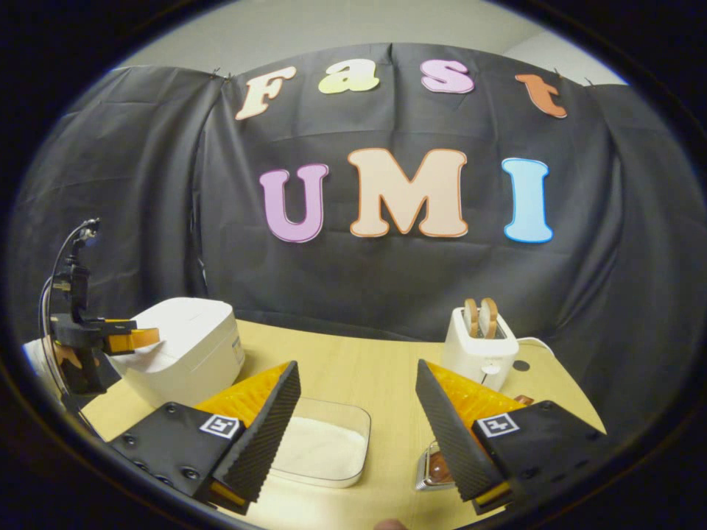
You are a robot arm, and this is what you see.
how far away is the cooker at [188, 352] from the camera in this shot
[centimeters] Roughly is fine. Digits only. 28
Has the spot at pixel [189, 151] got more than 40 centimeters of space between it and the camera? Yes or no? Yes.
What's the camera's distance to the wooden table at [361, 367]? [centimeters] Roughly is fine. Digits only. 55
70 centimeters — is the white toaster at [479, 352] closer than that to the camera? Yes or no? Yes.
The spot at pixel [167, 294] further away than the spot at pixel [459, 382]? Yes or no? Yes.
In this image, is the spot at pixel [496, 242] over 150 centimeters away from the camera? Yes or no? No.
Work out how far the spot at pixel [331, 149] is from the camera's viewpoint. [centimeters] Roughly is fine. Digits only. 71
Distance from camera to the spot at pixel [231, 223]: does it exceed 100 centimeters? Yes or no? No.
